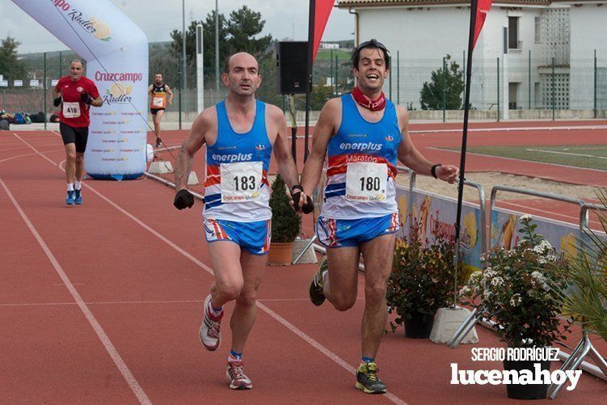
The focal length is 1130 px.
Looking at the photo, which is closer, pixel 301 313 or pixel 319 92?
pixel 301 313

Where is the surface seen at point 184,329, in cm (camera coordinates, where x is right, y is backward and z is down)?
(-90, -856, 96)

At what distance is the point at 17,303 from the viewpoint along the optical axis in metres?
9.56

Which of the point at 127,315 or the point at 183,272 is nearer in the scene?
the point at 127,315

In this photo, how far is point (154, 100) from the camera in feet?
99.8

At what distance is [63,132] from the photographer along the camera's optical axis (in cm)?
1666

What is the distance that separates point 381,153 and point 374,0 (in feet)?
194

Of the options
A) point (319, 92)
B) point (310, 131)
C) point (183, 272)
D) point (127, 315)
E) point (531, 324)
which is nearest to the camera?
point (531, 324)

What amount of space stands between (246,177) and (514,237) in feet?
8.56

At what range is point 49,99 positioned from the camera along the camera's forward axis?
55.6m

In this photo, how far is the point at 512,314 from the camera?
6488mm

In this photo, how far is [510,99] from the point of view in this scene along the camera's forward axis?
61.7m

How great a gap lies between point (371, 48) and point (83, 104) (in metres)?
10.6

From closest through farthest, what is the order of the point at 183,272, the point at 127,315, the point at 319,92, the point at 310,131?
the point at 127,315 < the point at 183,272 < the point at 310,131 < the point at 319,92

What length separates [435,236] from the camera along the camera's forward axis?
9.44 meters

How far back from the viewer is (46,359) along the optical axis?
7555 mm

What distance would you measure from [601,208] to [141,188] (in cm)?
1426

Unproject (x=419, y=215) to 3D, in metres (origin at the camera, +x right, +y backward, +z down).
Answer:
(1.08, -10.54, 0.12)

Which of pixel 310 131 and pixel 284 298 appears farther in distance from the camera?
pixel 310 131

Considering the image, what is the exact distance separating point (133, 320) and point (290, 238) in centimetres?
318

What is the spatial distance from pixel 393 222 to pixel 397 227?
4 cm

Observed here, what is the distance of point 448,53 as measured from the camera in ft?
208

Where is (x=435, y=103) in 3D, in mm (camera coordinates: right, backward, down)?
(6247, -53500, -4714)
